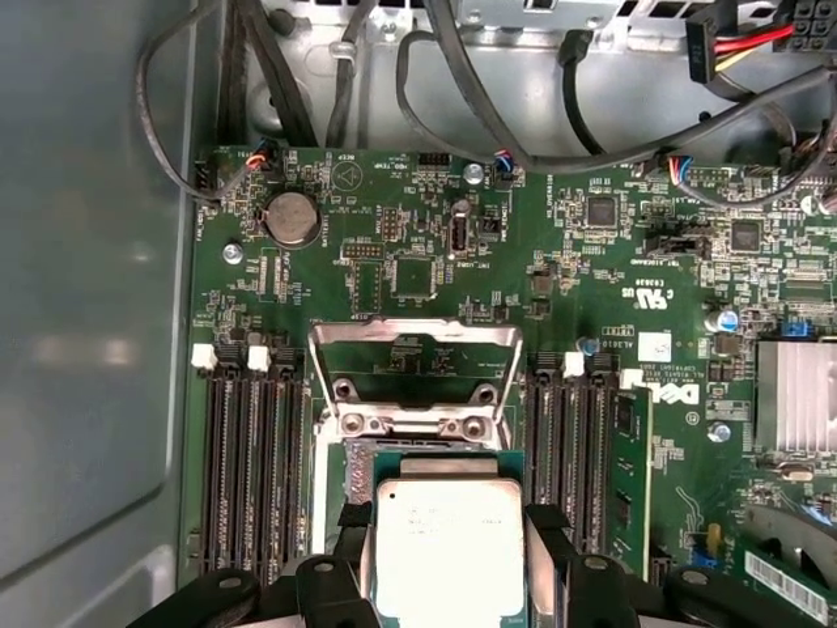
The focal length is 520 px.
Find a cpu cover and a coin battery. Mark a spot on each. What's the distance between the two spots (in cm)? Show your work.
Cpu cover: at (416, 329), depth ≈ 19.7 cm
Coin battery: at (290, 220), depth ≈ 19.9 cm
Gap across the image ≈ 6.4 cm
Depth gap = 19.9 - 19.7 = 0.2 cm
Straight-line distance = sqrt(gap across the image^2 + depth gap^2) = sqrt(6.4^2 + 0.2^2) = 6.4 cm
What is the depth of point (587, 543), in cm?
19.8
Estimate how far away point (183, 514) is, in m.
0.201
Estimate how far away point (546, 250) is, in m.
0.205
